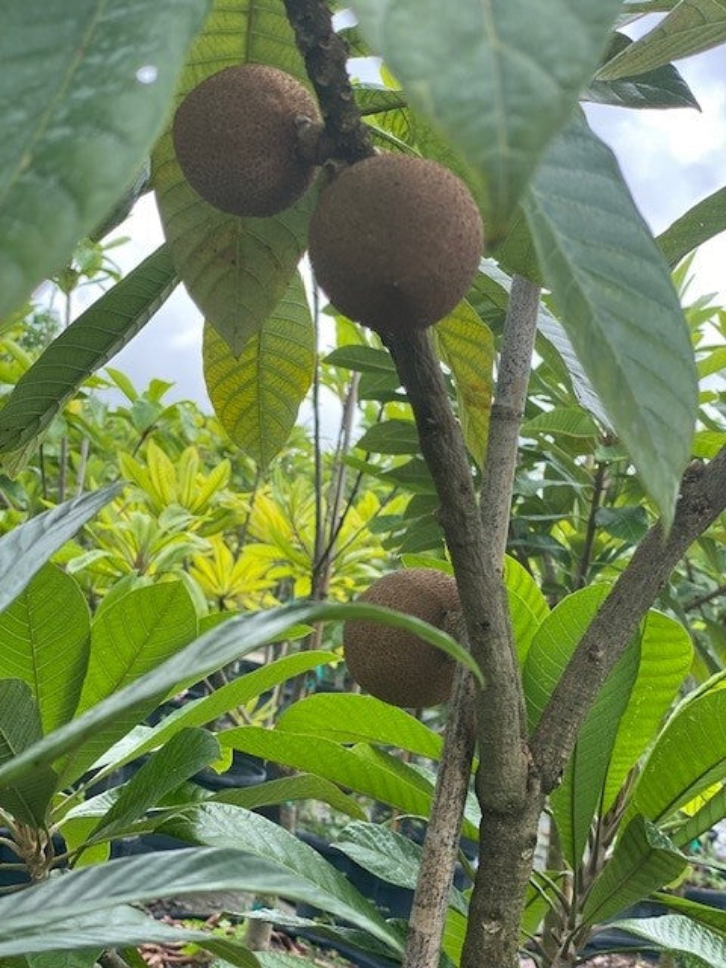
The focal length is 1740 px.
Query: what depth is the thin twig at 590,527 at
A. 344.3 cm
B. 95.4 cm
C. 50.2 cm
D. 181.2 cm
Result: D. 181.2 cm
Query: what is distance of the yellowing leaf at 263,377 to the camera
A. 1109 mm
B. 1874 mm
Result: A. 1109 mm
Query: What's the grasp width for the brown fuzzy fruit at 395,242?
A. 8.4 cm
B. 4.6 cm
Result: A. 8.4 cm
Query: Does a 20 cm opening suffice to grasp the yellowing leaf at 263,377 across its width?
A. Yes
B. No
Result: A. Yes
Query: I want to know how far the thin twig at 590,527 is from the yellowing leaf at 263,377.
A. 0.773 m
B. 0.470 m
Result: A. 0.773 m
